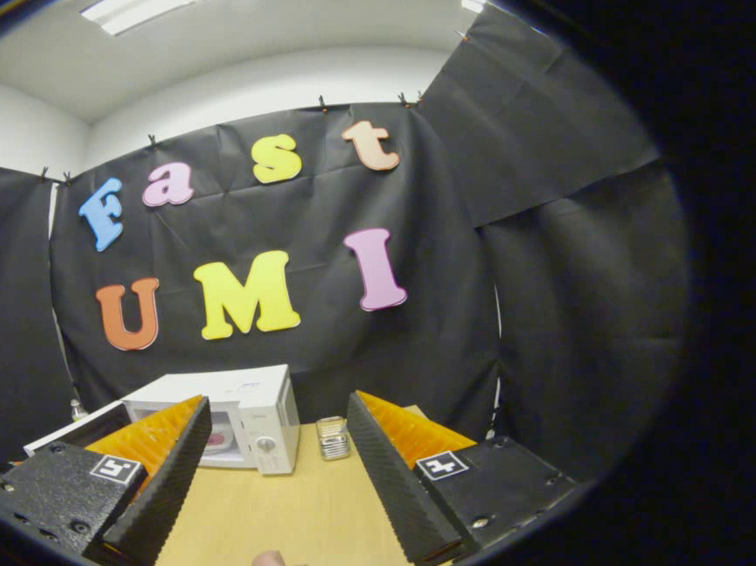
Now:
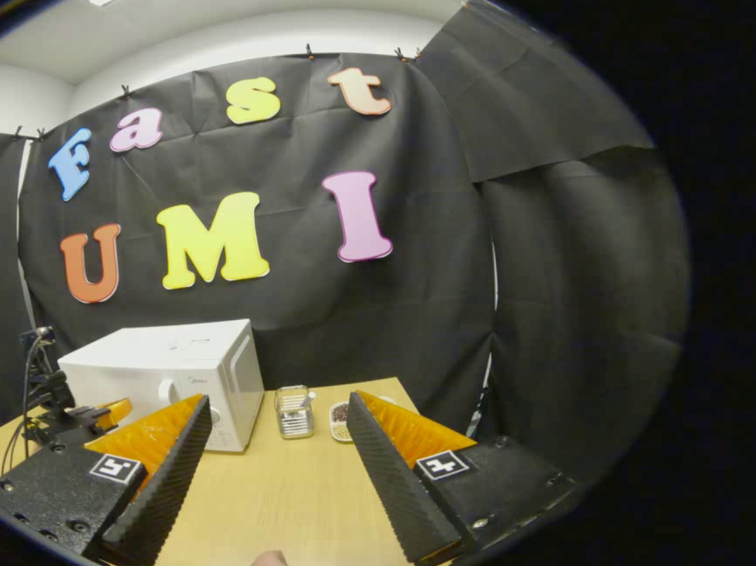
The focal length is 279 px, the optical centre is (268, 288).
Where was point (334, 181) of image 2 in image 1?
[354, 238]
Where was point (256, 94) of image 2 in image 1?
[278, 152]
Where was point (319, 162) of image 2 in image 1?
[340, 219]
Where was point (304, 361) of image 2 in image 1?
[334, 398]
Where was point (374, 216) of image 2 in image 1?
[390, 268]
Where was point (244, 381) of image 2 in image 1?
[289, 416]
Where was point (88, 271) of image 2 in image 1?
[126, 321]
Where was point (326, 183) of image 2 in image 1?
[347, 241]
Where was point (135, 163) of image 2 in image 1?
[168, 218]
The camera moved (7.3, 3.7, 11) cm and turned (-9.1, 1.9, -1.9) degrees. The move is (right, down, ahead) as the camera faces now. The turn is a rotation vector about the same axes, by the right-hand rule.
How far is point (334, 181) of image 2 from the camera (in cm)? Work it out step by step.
In image 1: (354, 238)
Lens distortion: too large to triangulate
Estimated depth ≈ 78.1 cm
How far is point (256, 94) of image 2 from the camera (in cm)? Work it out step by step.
In image 1: (278, 152)
Lens distortion: too large to triangulate
Estimated depth ≈ 78.2 cm
